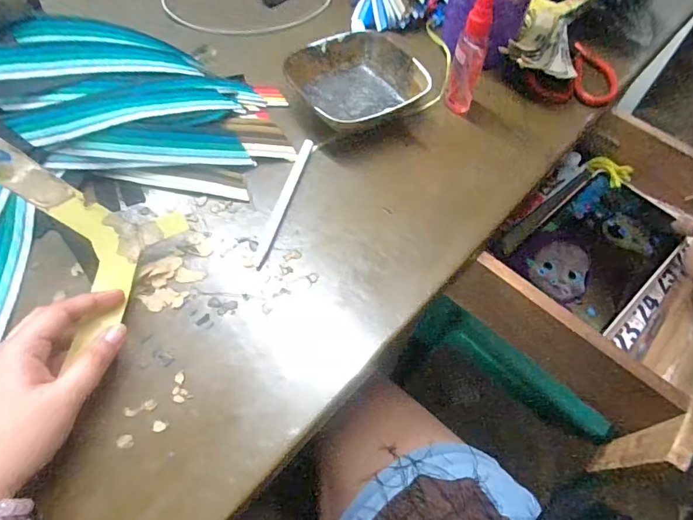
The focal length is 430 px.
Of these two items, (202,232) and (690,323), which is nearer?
(202,232)

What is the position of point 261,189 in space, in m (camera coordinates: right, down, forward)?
(-0.079, -0.065, 0.399)

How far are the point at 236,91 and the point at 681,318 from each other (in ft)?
1.701

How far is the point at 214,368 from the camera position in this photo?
31.2 centimetres

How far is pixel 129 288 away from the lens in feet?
1.091

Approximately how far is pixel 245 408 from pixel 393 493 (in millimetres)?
188

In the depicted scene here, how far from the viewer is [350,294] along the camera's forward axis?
34.7 centimetres

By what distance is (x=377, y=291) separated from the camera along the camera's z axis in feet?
1.138

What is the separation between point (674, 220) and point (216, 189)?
0.517 meters

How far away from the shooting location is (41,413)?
0.816ft

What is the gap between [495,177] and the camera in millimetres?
410

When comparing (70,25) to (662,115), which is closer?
(70,25)

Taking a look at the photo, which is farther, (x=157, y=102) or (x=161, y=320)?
(x=157, y=102)

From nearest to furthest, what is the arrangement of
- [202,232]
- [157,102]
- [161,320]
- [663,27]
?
[161,320]
[202,232]
[157,102]
[663,27]

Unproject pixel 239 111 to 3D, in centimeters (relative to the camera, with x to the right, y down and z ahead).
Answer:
(-10.9, -15.2, 43.8)

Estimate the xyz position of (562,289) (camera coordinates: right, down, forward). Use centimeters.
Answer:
(23.2, 3.2, 45.0)

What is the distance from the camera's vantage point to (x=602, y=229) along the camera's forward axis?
0.491 m

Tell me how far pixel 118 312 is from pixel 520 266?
38.9 cm

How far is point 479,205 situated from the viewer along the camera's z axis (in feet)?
1.279

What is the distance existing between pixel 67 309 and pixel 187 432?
0.114 m

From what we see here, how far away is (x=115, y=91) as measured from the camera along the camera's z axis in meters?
0.398

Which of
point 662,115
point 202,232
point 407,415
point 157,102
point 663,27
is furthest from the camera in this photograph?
point 662,115

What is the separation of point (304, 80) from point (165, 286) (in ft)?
0.870
